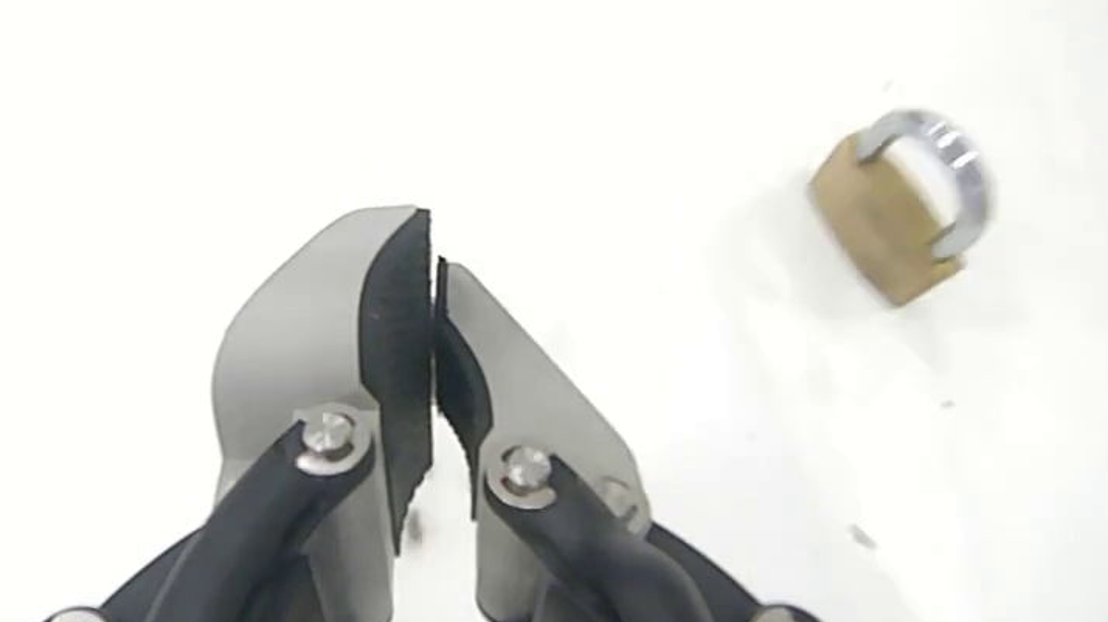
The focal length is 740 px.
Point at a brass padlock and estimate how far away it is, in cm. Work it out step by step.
Location: (889, 219)
Opposite edges: (863, 129), (957, 270)
Apparent size = √((957 − 863)² + (270 − 129)²) = 169 px
Physical size ≈ 4.4 cm
Distance from the camera = focal length × physical size / apparent size = 740 × 4.4 / 169 = 19.3 cm
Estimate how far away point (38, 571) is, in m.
0.235
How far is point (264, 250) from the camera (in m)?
0.253
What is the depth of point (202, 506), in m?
0.231
